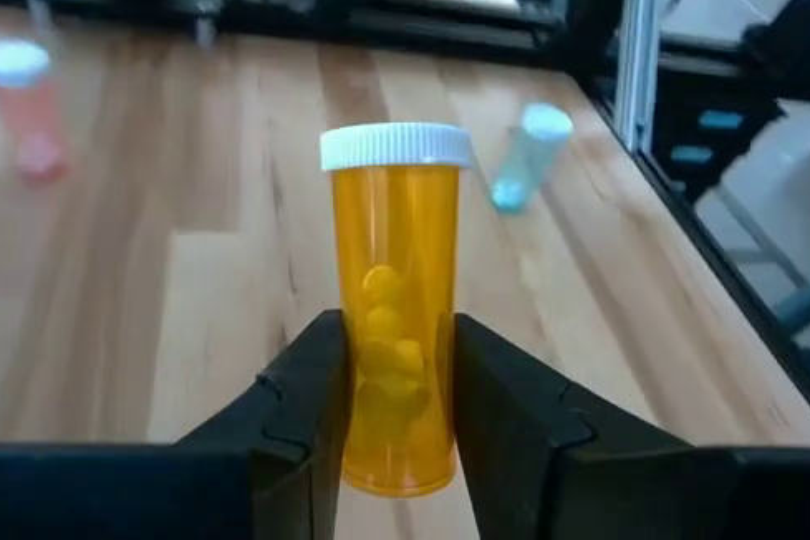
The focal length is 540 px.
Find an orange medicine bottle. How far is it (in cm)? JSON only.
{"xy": [393, 290], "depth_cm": 8.9}
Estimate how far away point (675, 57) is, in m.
0.485
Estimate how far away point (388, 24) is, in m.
0.419
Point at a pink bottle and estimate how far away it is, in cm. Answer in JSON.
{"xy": [24, 101], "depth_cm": 23.5}
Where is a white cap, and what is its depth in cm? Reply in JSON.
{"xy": [393, 146], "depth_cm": 8.6}
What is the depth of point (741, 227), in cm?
186.2
